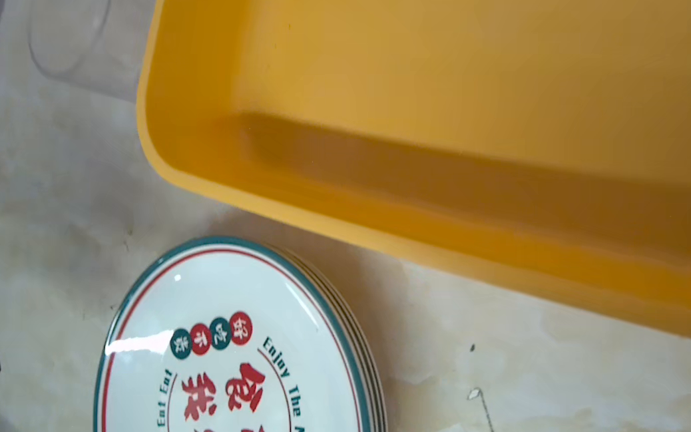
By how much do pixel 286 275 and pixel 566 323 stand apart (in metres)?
0.142

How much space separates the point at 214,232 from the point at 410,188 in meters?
0.150

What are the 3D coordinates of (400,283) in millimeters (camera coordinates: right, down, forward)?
(30, 36, 247)

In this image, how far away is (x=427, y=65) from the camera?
24.3 cm

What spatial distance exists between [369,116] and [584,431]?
182mm

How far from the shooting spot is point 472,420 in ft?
0.720

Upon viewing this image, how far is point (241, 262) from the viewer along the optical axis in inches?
10.39

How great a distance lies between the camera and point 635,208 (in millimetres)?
195

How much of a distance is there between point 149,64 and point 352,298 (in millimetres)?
166

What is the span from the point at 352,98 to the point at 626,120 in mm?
138

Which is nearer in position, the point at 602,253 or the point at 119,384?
the point at 602,253

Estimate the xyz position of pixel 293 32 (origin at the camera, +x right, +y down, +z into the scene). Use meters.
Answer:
(-0.033, -0.107, 0.288)

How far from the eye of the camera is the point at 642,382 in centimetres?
18.8

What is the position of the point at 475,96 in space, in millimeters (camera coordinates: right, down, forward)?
(66, -56, 231)

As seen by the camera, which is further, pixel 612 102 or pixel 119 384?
pixel 119 384

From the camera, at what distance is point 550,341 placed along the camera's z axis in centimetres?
20.7

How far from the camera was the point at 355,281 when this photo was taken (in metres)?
0.261

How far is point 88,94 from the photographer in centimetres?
40.8

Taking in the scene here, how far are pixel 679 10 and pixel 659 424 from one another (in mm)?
168

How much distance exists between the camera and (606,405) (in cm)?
19.3

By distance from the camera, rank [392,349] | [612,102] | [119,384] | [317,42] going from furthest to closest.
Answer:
[119,384] > [317,42] > [392,349] > [612,102]

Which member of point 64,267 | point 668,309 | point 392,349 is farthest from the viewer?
point 64,267

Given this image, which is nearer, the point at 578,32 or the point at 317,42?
the point at 578,32
